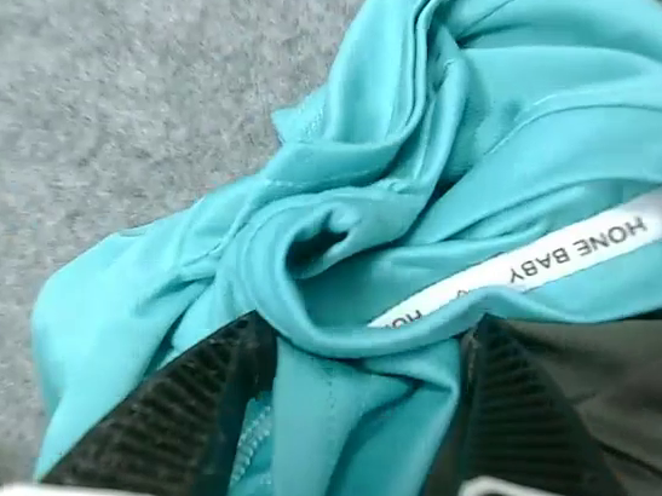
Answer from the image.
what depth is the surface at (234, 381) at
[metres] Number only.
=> 0.110
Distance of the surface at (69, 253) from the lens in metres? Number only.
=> 0.189
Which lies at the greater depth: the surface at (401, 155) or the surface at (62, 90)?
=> surface at (62, 90)
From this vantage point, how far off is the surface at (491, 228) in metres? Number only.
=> 0.143
